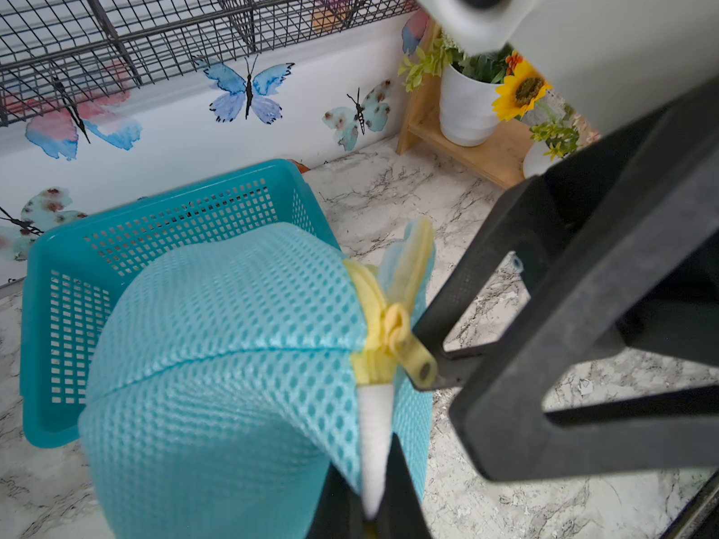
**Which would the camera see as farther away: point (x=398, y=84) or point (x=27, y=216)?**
Point (x=398, y=84).

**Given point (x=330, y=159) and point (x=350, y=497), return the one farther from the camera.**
Point (x=330, y=159).

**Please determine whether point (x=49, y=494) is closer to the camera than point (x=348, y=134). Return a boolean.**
True

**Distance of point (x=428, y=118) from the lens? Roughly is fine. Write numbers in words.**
Five hundred sixty-five millimetres.

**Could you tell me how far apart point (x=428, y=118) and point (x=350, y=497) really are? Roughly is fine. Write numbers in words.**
Six hundred millimetres.

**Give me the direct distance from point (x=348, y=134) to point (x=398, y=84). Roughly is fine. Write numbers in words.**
One hundred twenty-nine millimetres.

